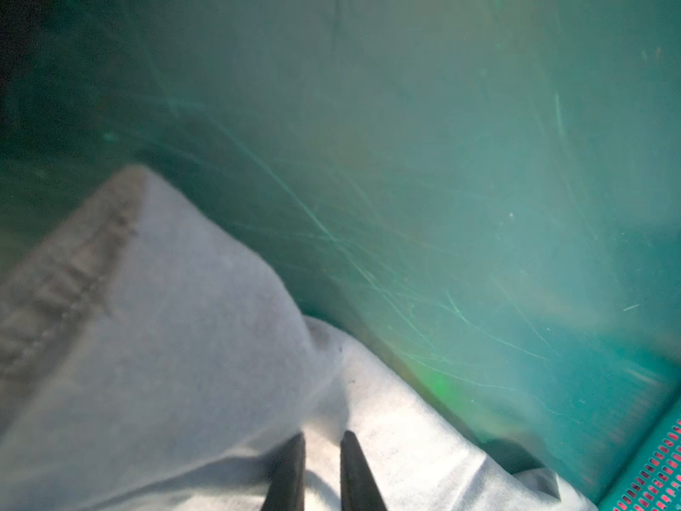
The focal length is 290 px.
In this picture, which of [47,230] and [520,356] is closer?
[47,230]

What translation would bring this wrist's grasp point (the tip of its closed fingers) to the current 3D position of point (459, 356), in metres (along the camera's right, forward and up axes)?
(0.057, 0.032, 0.014)

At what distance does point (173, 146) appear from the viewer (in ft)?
0.177

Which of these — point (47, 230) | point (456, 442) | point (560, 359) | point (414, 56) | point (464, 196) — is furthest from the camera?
point (560, 359)

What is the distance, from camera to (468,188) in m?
0.095

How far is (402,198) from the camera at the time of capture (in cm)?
8.4

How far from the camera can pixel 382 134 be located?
2.94 inches

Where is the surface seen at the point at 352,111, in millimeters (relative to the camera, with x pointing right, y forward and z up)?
(3, 69, 32)

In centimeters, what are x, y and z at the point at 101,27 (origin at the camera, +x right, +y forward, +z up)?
(-3.8, 4.5, 3.4)

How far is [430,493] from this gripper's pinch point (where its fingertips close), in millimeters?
75

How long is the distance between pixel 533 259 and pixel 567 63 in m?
0.065

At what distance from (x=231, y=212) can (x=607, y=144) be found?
0.487ft

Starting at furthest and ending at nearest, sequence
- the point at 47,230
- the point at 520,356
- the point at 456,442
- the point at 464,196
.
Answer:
1. the point at 520,356
2. the point at 456,442
3. the point at 464,196
4. the point at 47,230

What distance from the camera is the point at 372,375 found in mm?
94

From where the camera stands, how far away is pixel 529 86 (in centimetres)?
9.3

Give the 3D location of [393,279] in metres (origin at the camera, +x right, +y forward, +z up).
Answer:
(0.016, 0.092, -0.007)

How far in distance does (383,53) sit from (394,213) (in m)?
0.036

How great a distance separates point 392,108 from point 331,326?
0.189 ft

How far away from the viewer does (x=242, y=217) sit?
6.4cm

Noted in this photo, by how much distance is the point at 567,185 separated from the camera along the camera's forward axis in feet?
0.392

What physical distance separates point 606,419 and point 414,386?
27.4 centimetres

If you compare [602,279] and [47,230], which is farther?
[602,279]

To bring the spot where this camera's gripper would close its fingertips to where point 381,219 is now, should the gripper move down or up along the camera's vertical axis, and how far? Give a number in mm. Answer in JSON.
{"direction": "up", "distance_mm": 64}

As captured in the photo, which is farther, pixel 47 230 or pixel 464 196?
pixel 464 196

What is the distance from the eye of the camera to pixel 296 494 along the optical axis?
6.4 cm

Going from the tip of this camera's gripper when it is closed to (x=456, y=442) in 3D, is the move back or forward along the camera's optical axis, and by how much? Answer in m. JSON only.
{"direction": "forward", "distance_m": 0.035}

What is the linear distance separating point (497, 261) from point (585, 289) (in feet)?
0.277
